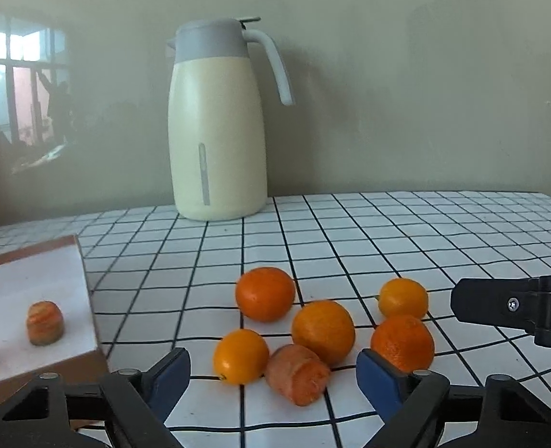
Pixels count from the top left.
What's the depth to the table at (490, 243)?
a) 367 millimeters b) 168 millimeters
a
how far away is the carrot chunk at (298, 373) from the camera in this shot
a) 166 millimeters b) 331 millimeters
a
Is the spot at pixel (493, 113) out past 1000 millimeters from the camera?
a) Yes b) No
b
Seen from the camera, which is farther off, the spot at pixel (54, 181) or the spot at pixel (354, 427)?
a) the spot at pixel (54, 181) b) the spot at pixel (354, 427)
a
